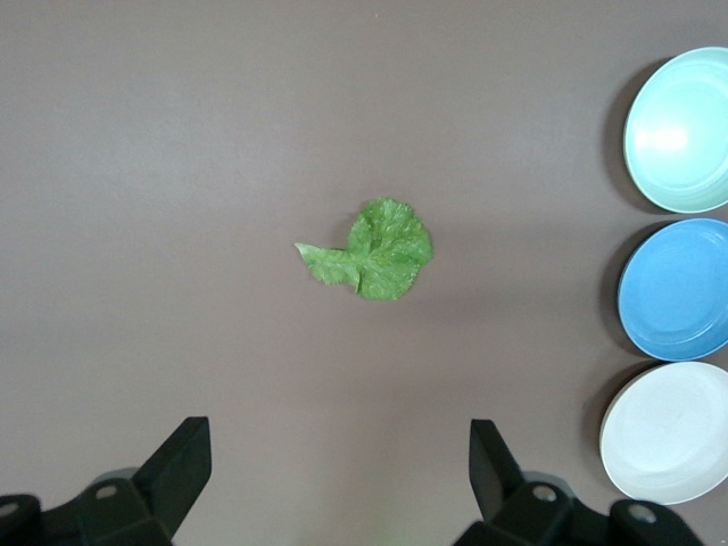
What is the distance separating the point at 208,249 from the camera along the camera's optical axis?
1.820ft

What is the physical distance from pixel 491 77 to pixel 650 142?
22.3 centimetres

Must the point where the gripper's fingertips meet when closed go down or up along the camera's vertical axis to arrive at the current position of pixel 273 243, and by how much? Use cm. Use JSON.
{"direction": "up", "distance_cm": 10.5}

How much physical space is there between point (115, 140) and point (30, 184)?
0.12 metres

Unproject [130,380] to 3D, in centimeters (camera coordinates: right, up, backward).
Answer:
(-31.4, -13.6, -58.0)

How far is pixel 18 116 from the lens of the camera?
20.02 inches

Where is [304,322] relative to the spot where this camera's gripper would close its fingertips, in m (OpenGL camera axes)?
(-0.073, 0.003, -0.418)

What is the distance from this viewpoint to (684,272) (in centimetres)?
60.2

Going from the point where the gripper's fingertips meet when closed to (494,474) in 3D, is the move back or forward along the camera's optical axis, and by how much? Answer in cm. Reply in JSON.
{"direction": "back", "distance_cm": 4.6}

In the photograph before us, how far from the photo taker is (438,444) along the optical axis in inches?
24.91

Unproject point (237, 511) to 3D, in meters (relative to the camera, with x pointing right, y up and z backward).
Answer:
(-0.188, -0.335, -0.629)

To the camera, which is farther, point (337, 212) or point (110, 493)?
point (337, 212)

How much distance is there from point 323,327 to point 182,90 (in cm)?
33.5

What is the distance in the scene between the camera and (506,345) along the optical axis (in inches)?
24.06

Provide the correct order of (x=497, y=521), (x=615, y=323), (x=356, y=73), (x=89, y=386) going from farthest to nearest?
(x=615, y=323)
(x=89, y=386)
(x=356, y=73)
(x=497, y=521)

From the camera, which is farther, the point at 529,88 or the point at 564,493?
the point at 529,88

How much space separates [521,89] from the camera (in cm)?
54.6

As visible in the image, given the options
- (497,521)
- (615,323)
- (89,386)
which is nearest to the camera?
(497,521)

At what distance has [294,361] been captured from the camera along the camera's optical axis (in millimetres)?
592

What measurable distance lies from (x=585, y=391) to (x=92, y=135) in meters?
0.73

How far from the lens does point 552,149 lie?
0.56 m

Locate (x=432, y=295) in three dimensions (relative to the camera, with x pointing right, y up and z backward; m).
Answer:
(0.087, -0.023, -0.590)

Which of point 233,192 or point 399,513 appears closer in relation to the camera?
point 233,192

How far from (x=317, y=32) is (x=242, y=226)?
0.25 m

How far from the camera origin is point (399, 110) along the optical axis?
54.0 cm

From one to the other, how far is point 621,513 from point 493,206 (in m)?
0.51

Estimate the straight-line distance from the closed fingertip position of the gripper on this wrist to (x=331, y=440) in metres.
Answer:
0.48
